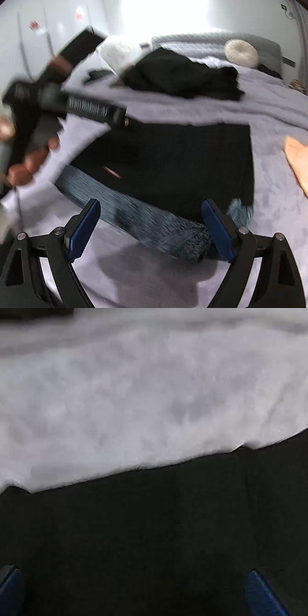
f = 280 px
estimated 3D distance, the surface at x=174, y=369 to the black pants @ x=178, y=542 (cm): 20.1
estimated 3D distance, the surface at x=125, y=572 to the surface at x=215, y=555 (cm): 4.8
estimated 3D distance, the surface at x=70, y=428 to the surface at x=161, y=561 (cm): 14.2
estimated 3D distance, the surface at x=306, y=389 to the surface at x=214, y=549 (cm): 27.7
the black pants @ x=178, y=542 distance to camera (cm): 14.5
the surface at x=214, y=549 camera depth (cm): 14.3
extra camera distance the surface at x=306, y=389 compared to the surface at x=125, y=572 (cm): 18.6
